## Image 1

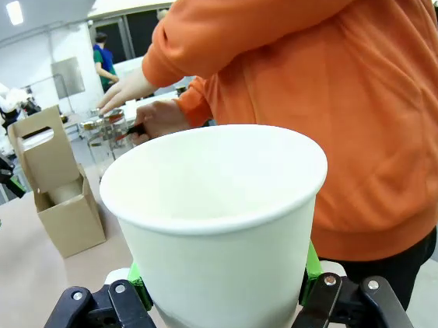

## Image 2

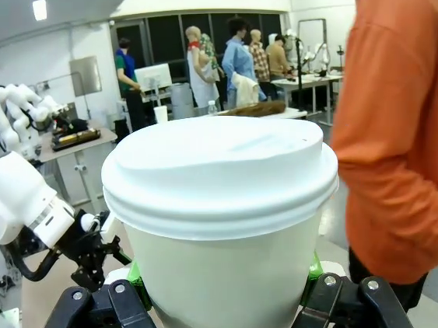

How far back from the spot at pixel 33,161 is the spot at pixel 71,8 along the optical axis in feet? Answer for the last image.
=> ~5.5 ft.
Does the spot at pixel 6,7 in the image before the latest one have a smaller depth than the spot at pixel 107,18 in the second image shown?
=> Yes.
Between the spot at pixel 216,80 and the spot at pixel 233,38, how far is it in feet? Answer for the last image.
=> ~1.7 ft.
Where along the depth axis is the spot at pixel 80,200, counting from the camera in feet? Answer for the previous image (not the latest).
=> ~1.3 ft.
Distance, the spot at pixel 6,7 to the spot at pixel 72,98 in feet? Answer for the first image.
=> ~9.7 ft.
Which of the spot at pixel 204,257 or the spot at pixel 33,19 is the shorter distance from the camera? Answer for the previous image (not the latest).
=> The spot at pixel 204,257.
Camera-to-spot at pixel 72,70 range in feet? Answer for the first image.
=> ~17.6 ft.
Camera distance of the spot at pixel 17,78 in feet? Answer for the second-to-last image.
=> ~15.2 ft.
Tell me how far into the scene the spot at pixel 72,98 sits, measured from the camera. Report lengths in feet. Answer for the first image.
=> ~18.0 ft.
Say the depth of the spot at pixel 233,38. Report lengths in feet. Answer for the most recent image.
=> ~9.3 ft.
